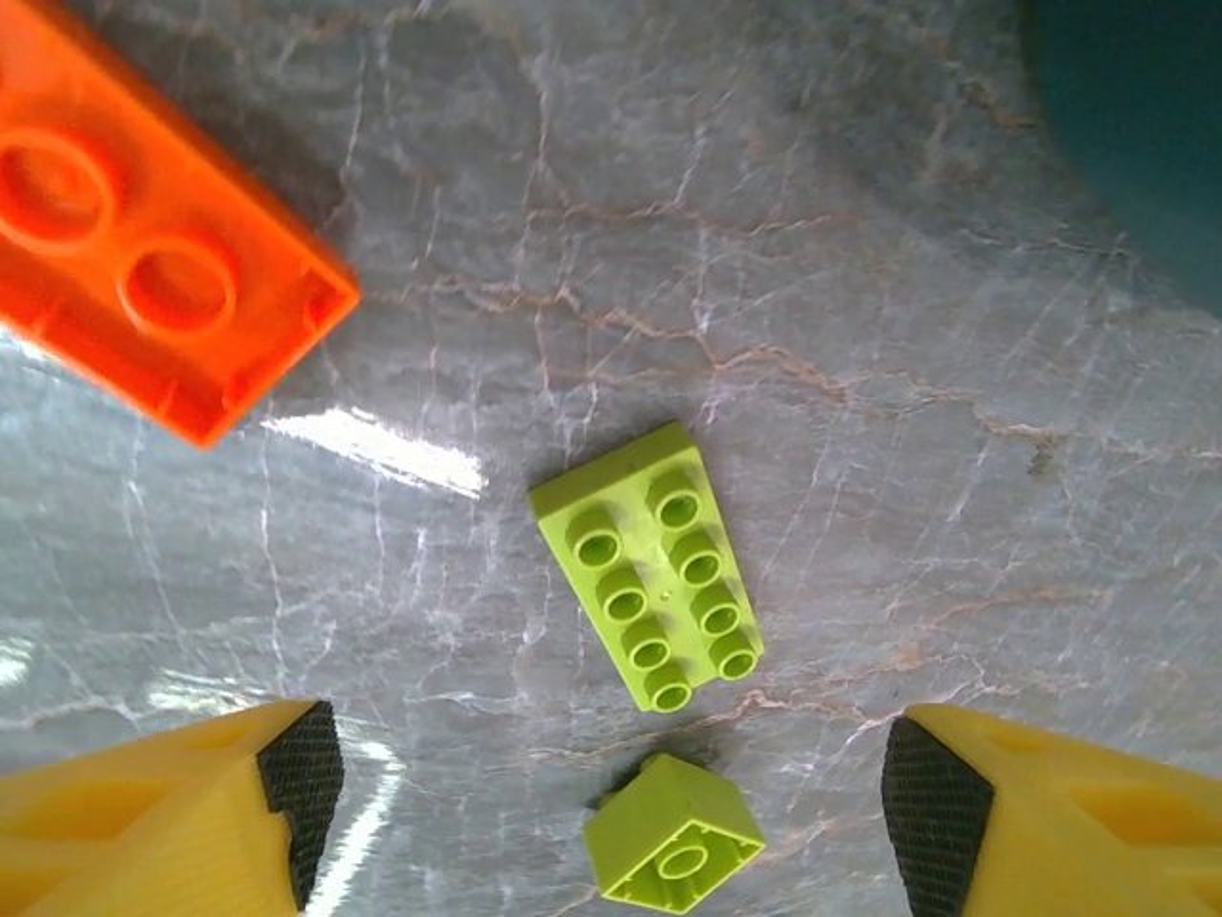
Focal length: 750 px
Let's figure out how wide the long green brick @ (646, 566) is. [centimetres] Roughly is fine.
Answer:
3 centimetres.
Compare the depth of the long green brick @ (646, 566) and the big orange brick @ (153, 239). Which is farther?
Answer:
The long green brick.
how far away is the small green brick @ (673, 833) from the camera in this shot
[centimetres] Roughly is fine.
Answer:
18 centimetres.
